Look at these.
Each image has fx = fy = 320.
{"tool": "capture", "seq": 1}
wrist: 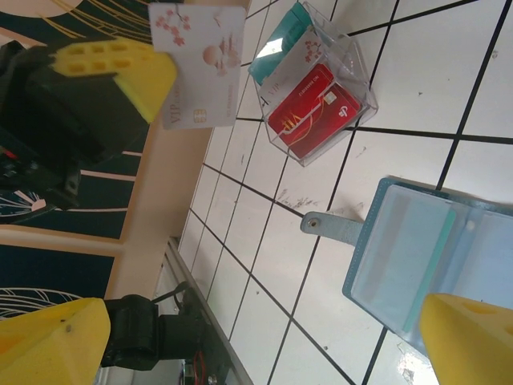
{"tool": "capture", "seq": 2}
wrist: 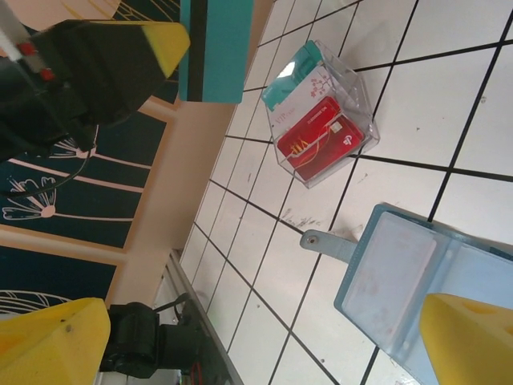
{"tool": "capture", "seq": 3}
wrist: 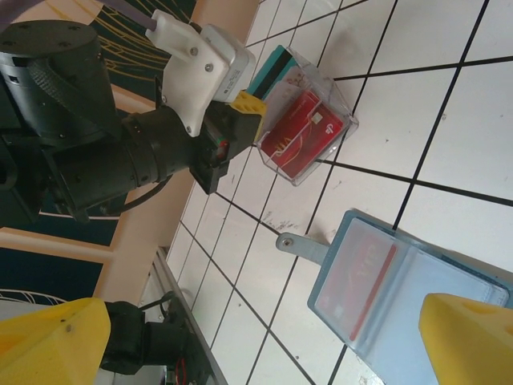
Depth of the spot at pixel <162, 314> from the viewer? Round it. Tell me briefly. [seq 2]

The camera is 67 cm from the spot at pixel <162, 314>.

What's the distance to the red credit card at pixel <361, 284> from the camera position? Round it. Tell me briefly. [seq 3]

It's roughly 26 cm from the lens.

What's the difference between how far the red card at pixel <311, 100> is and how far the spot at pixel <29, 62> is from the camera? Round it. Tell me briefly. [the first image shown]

Estimated 13 cm.

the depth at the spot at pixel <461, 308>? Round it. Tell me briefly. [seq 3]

Roughly 8 cm.

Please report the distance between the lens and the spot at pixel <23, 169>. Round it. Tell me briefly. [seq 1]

17 cm or so.

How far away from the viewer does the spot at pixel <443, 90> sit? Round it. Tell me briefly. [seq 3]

Close to 26 cm.

